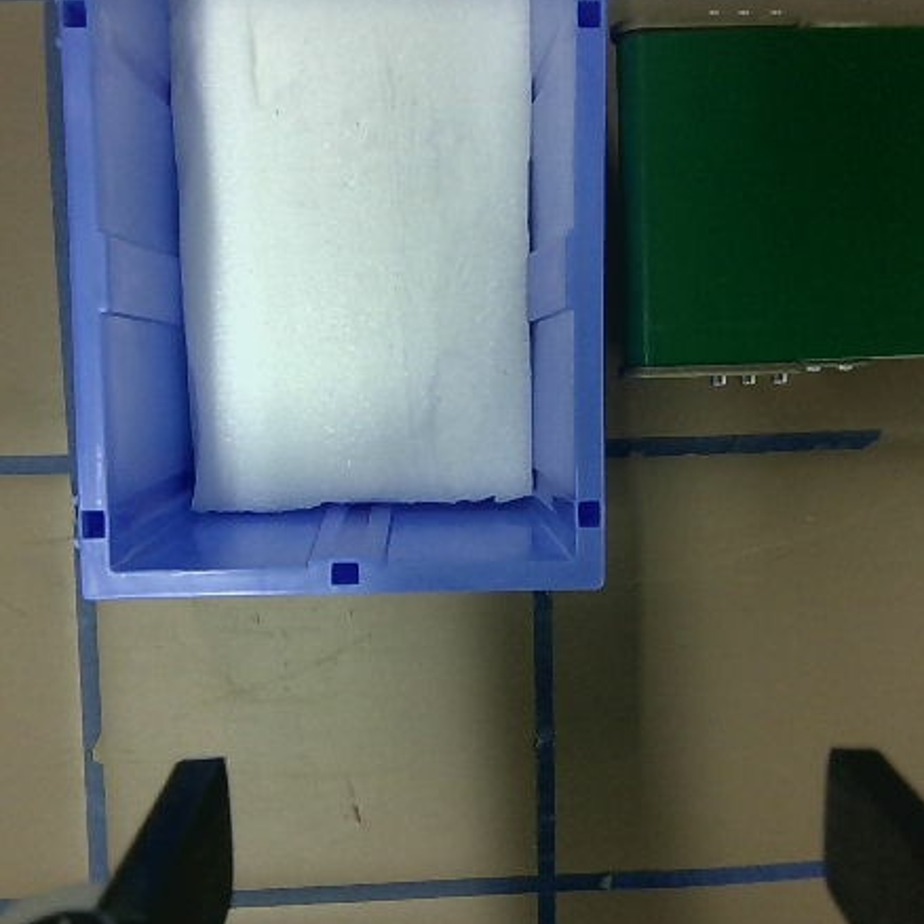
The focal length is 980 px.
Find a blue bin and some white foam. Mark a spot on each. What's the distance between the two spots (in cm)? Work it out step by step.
Blue bin: at (146, 547), depth ≈ 40.8 cm
White foam: at (351, 108), depth ≈ 47.0 cm
Gap across the image ≈ 21.8 cm
Depth gap = 47.0 - 40.8 = 6.2 cm
Straight-line distance = √(gap across the image² + depth gap²) = √(21.8² + 6.2²) = 22.7 cm
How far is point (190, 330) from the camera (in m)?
0.473
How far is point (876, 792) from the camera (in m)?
0.130
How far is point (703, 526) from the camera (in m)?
0.527
